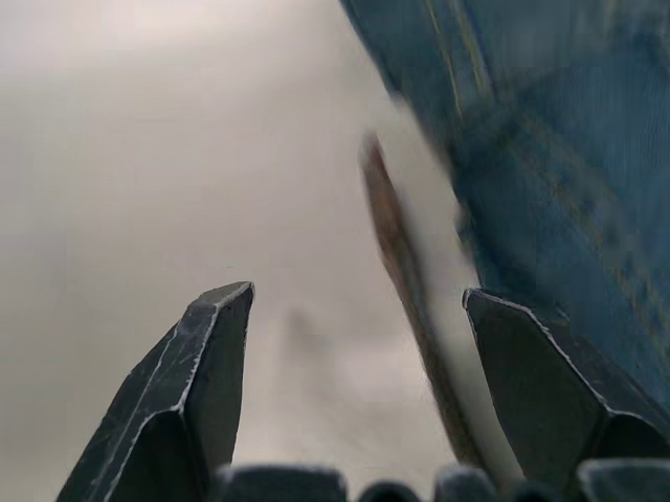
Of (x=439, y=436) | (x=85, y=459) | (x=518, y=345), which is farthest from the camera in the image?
(x=439, y=436)

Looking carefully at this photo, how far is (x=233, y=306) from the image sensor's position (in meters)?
0.086

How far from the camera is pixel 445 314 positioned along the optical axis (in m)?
0.139

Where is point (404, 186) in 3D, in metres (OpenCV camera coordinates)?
(0.025, -0.023, 0.153)

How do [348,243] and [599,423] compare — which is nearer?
[599,423]

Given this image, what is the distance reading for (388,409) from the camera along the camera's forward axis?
131 mm

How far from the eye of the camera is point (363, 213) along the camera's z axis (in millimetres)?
151

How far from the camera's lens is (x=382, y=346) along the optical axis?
0.450 ft

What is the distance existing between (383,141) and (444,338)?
3.00 inches

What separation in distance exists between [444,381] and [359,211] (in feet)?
0.214

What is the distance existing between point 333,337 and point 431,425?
0.136 feet

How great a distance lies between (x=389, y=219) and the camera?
0.493 feet

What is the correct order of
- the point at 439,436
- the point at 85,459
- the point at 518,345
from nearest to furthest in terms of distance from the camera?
the point at 85,459, the point at 518,345, the point at 439,436

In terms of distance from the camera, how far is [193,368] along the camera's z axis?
64 mm

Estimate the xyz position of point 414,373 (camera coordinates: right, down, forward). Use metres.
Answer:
(0.025, 0.041, 0.134)

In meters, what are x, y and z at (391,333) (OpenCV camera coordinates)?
(0.018, 0.028, 0.139)

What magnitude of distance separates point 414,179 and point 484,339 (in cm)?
7.3

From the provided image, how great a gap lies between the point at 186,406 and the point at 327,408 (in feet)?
0.256

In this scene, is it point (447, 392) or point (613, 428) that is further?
point (447, 392)

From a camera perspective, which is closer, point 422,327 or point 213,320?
point 213,320

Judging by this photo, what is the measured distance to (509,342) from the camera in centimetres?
8.3

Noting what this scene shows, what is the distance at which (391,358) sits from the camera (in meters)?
0.136
